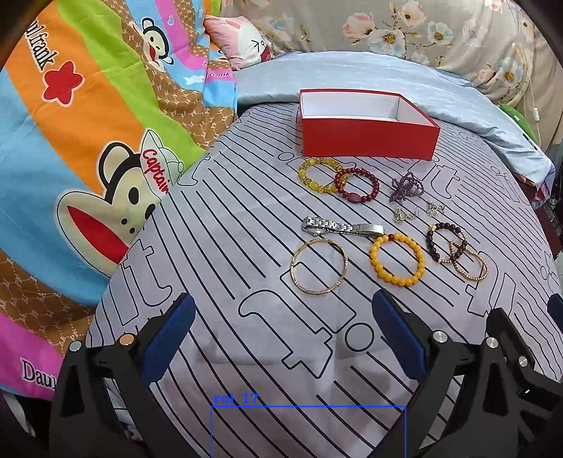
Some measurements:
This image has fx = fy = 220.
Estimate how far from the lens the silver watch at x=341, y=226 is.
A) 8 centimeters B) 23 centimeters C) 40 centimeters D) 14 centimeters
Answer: B
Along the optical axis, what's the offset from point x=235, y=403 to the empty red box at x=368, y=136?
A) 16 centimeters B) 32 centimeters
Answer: A
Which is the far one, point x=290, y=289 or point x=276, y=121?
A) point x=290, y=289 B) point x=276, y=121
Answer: B
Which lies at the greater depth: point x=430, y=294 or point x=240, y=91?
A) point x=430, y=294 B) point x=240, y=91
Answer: B
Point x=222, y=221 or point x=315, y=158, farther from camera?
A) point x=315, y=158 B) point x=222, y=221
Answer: A
